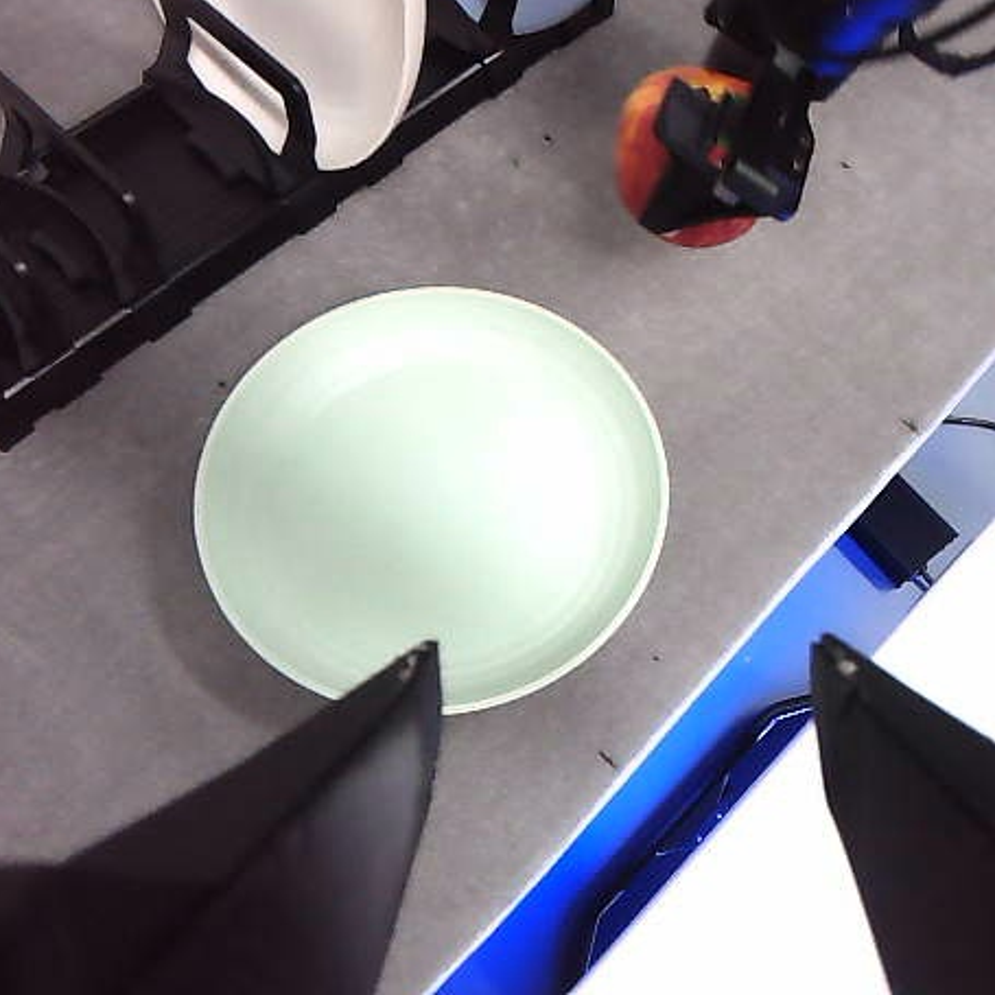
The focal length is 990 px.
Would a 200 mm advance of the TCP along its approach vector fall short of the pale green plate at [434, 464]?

yes

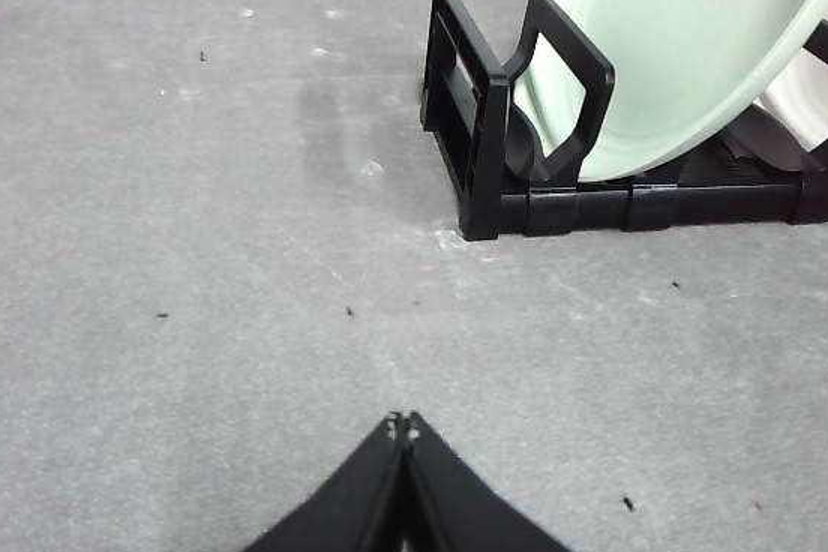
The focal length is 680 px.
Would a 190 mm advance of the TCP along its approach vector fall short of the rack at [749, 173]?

yes

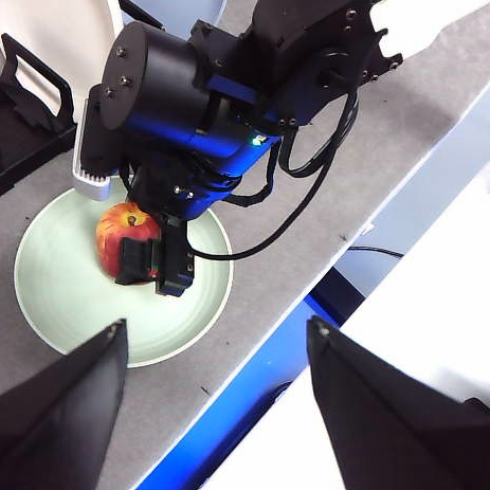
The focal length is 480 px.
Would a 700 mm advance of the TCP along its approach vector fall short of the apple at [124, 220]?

no

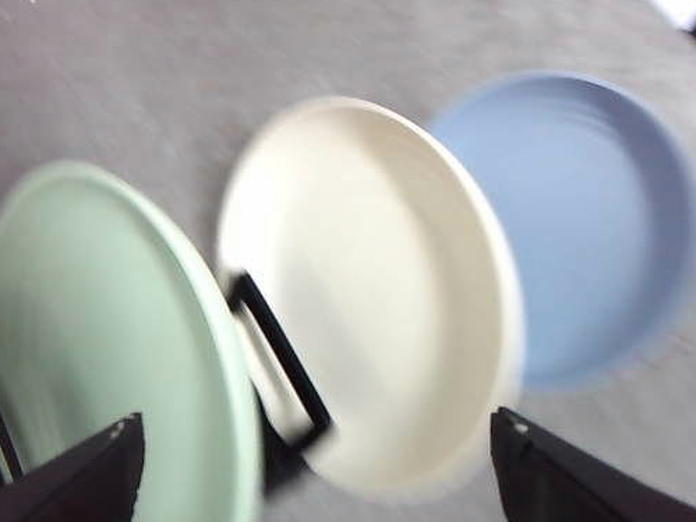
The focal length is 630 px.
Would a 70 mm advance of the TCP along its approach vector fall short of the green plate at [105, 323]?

yes

